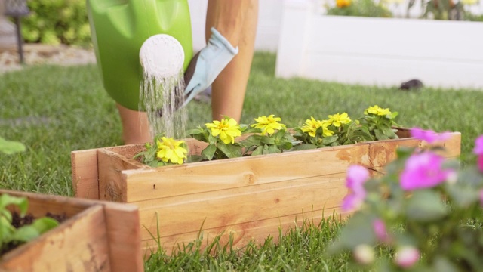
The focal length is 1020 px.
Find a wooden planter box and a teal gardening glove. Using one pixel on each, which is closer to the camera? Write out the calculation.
Wooden planter box: pixel (232, 187), depth ≈ 171.9 cm
Teal gardening glove: pixel (207, 65), depth ≈ 199.6 cm
Compare the depths: 171.9 < 199.6
Closer: wooden planter box
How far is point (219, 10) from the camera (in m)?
2.087
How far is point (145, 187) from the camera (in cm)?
164.0
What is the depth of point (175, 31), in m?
1.907
